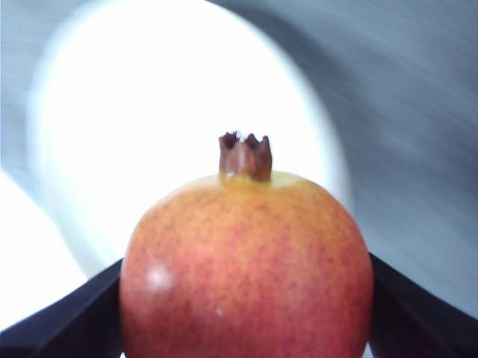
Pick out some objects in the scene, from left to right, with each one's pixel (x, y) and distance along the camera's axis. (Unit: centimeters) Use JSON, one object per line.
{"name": "white object", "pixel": [38, 269], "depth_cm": 30.0}
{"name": "white object", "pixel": [132, 101], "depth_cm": 21.6}

